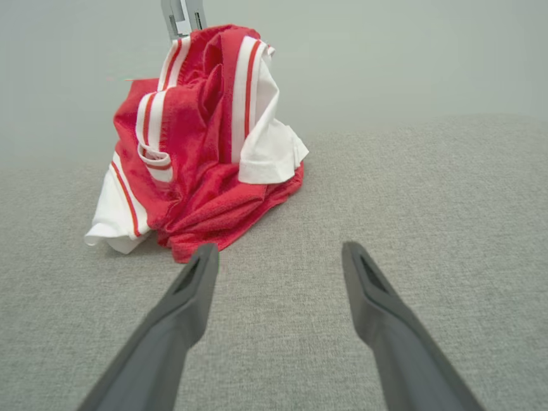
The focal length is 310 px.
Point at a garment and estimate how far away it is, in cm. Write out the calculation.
Pixel: (206, 145)
Endpoints: (180, 262), (238, 26)
Span in the image = sqrt((238 - 180)^2 + (262 - 26)^2) = 243 px
Actual span: about 18.6 cm
Depth = focal length * actual span / span in the image = 310 * 18.6 / 243 = 23.7 cm
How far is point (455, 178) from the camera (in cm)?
28.3
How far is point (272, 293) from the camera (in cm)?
20.3
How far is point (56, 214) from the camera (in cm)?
30.6
